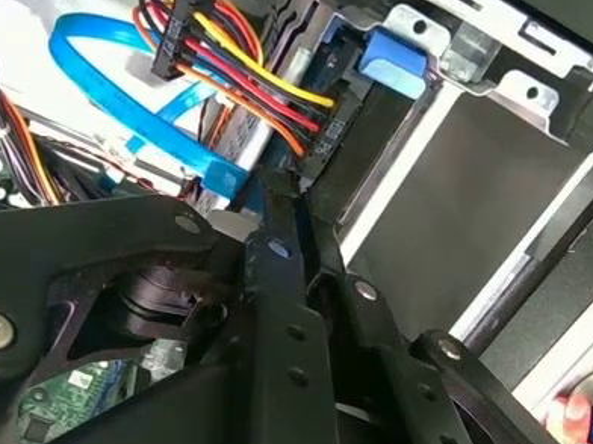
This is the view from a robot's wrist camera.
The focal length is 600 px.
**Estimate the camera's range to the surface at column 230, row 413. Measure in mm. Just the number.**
77

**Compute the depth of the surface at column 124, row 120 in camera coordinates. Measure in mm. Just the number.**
151

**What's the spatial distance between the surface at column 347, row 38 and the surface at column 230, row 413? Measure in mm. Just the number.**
116

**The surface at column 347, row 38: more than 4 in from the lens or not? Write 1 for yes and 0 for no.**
1

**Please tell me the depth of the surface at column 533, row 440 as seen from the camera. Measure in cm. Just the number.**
10.4

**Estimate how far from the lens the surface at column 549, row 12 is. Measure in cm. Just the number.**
14.2

